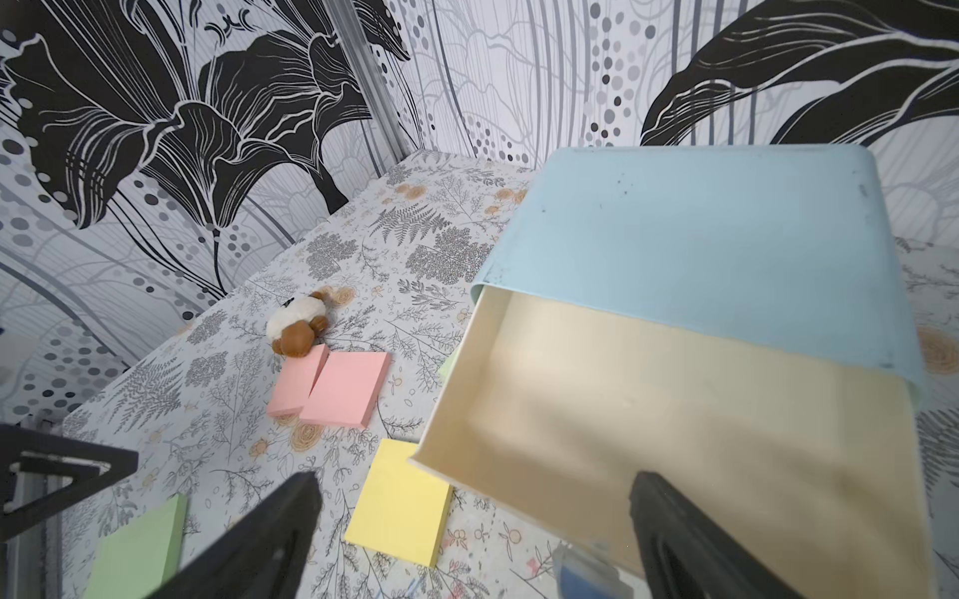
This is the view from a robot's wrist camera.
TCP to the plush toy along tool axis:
0.29 m
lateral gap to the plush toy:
left: 0.22 m
